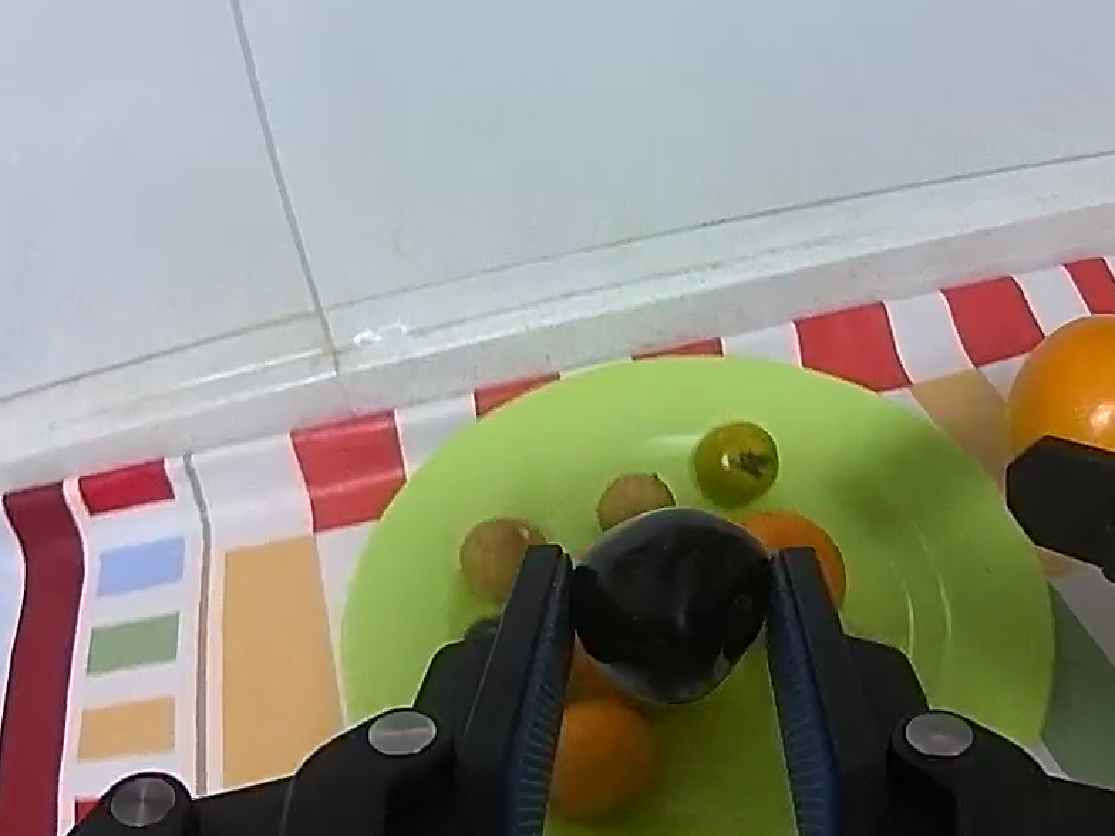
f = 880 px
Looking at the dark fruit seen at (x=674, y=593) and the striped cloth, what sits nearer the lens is the dark fruit.
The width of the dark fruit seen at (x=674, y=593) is 1.0 inches.
